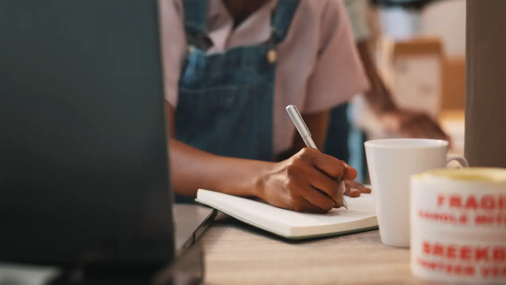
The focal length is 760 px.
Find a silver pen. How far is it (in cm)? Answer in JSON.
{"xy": [305, 133], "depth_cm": 89.6}
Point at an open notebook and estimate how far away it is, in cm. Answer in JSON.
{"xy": [293, 218], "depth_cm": 81.3}
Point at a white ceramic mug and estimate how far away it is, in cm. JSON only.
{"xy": [397, 179], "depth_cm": 72.4}
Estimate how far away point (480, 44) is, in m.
0.819
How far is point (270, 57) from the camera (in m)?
1.290
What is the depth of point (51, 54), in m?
0.635
